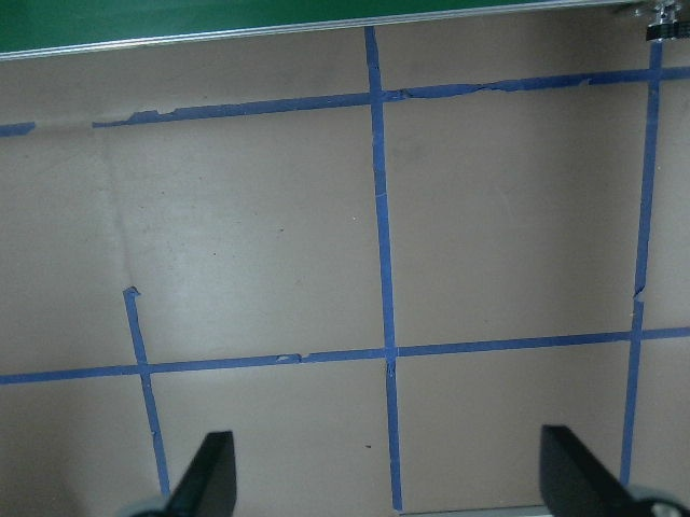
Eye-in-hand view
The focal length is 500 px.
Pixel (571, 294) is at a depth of 47.8 cm.
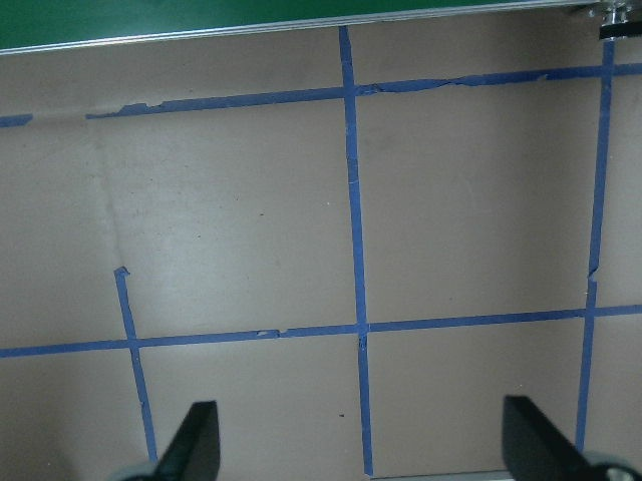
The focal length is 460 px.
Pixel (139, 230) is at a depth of 47.0 cm.
